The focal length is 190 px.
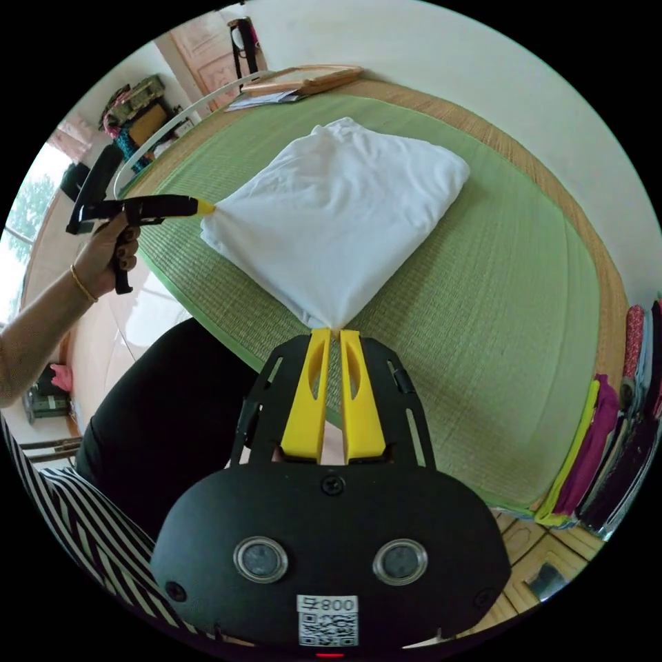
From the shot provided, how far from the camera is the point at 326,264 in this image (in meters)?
0.26

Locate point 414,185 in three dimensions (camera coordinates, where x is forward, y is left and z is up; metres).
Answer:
(0.274, -0.148, 0.274)

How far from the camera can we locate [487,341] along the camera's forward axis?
9.79 inches

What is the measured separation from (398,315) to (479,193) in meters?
0.36

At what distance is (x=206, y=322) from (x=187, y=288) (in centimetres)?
8.6

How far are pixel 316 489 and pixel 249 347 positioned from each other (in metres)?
0.25

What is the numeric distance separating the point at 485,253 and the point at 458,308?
13.3 cm

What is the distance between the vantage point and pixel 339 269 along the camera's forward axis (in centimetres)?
25.9

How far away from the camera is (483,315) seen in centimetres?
25.4

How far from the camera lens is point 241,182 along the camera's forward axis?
0.31 m

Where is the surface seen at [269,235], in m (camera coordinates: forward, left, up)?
(0.269, 0.101, 0.155)

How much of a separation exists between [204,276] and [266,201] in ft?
0.56

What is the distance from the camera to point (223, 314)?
0.904ft

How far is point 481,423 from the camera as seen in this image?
23.3 cm

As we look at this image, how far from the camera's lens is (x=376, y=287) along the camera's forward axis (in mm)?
255

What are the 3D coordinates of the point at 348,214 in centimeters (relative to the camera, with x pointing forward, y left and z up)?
(26.9, -2.3, 19.0)

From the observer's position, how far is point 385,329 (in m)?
0.26

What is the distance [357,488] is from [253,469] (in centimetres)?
3.1
